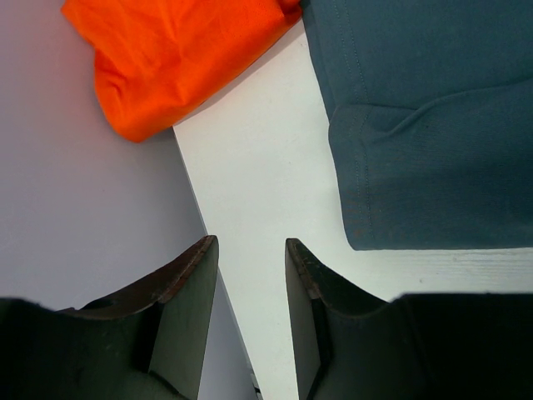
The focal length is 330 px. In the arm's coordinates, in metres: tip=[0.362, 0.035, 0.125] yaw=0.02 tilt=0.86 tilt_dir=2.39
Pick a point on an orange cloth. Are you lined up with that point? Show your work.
Orange cloth: pixel (167, 53)
Spot straight below the gripper: (344, 196)
Gap right in the image ≈ -0.175 m
Gap up in the image ≈ 0.099 m
Image right, in the arm's axes = (cos(yaw), sin(yaw)) = (cos(0.02), sin(0.02)) = (1.000, 0.020)
Image up, in the arm's axes = (-sin(yaw), cos(yaw)) = (-0.020, 1.000)
Move = gap right * image right + gap up * image up = -0.175 * (1.000, 0.020) + 0.099 * (-0.020, 1.000) = (-0.177, 0.096) m
Target = tip + move = (0.362, 0.035) + (-0.177, 0.096) = (0.185, 0.131) m
Distance to move = sqrt((-0.177)^2 + 0.096^2) = 0.201 m
Lined up (within 0.02 m)? 0.201 >= 0.02, so no
